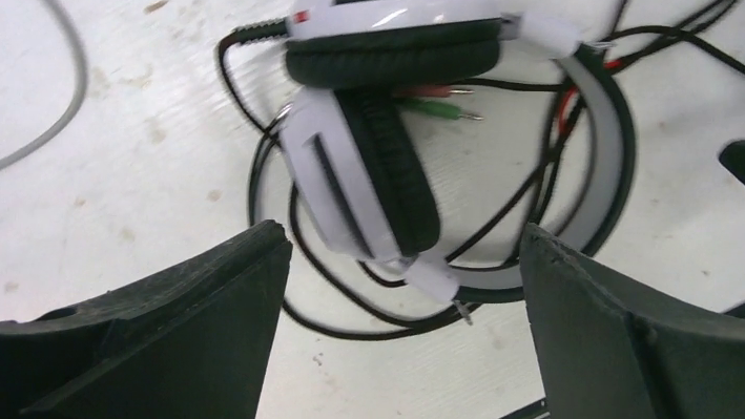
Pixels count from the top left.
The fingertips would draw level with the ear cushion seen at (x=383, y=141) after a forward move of 0.047 m.
